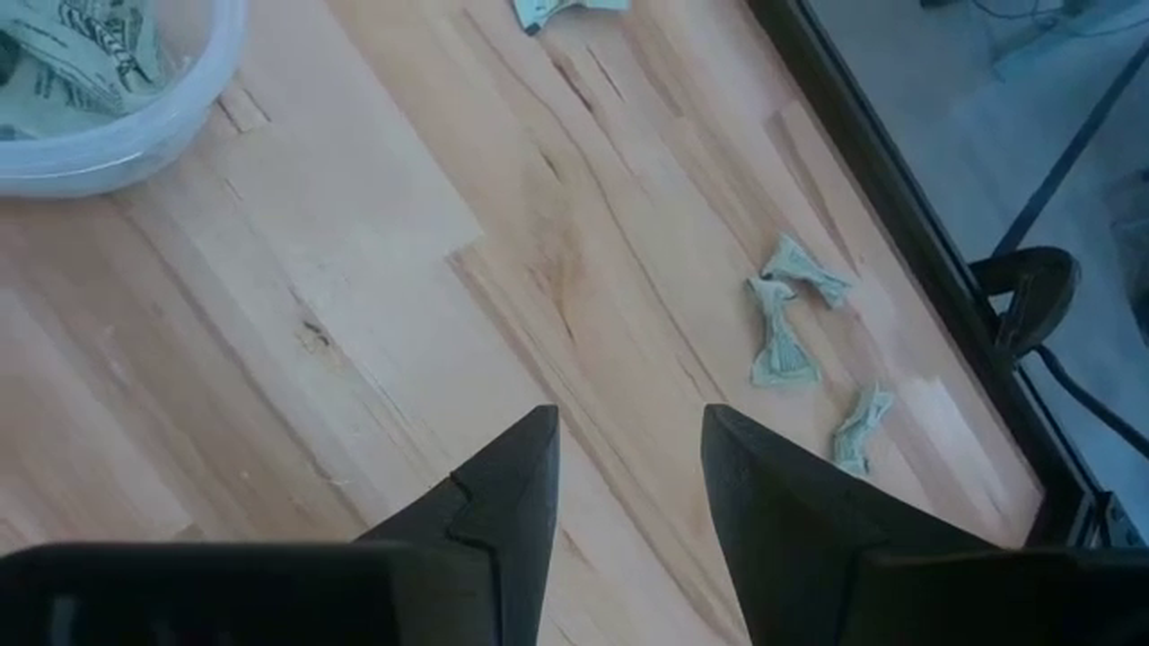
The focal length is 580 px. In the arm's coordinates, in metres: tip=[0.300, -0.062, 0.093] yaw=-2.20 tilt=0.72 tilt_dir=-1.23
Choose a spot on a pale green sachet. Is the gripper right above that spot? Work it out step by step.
Pale green sachet: at (783, 365)
Where the gripper would land: (466, 439)
Gap right in the image ≈ 0.153 m
Gap up in the image ≈ 0.036 m
Image right, in the arm's axes = (cos(yaw), sin(yaw)) = (cos(-2.20), sin(-2.20)) = (-0.589, -0.808)
Image up, in the arm's axes = (-sin(yaw), cos(yaw)) = (0.808, -0.589)
Move = gap right * image right + gap up * image up = 0.153 * (-0.589, -0.808) + 0.036 * (0.808, -0.589) = (-0.061, -0.145) m
Goal = tip + move = (0.300, -0.062) + (-0.061, -0.145) = (0.239, -0.207) m
Length of the move = sqrt((-0.061)^2 + (-0.145)^2) = 0.157 m
Lined up (within 0.02 m)? 0.157 >= 0.02, so no
